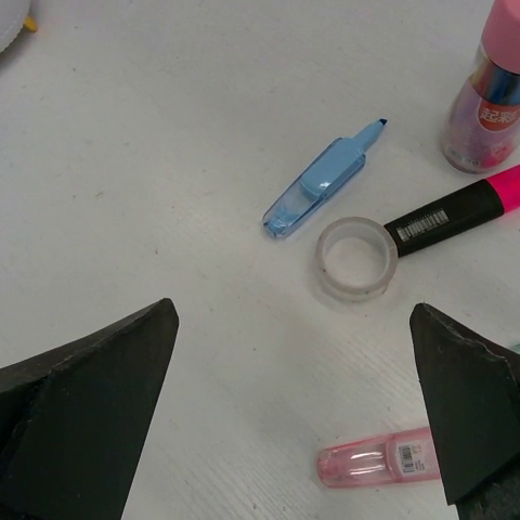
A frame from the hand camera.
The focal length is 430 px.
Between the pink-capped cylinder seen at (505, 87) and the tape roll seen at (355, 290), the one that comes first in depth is the pink-capped cylinder.
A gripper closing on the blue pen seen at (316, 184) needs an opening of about 2.6 centimetres.
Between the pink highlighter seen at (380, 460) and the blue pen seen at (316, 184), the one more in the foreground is the pink highlighter.
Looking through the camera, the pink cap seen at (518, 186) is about 26.7 centimetres away.
